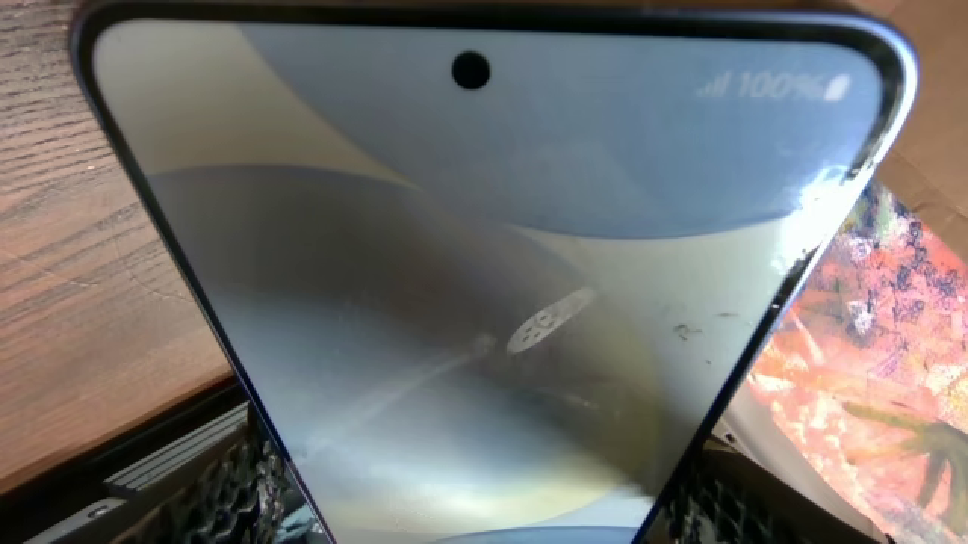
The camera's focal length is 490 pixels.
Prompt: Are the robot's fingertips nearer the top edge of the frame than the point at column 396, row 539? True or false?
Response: True.

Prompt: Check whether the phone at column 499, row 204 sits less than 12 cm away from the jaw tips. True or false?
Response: True.

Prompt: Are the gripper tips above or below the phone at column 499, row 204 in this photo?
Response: Below.

